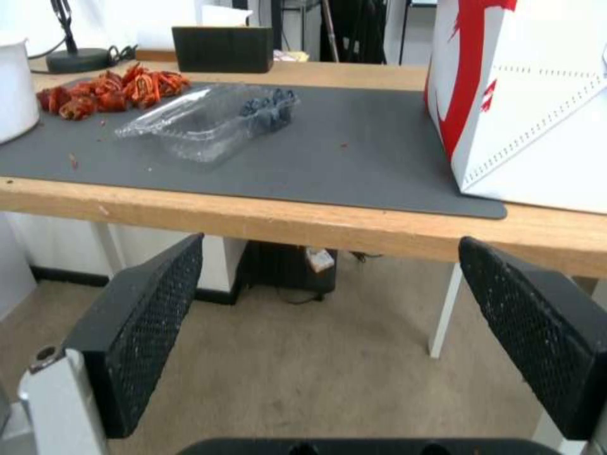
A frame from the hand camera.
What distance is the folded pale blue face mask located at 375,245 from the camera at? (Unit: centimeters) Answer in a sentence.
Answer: I can't tell, because I don't see any folded pale blue face mask.
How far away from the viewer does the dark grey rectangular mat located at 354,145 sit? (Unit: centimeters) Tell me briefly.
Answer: Somewhere near 42.5 cm.
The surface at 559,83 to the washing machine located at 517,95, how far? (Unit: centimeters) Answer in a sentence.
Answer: The camera can't see the washing machine from here.
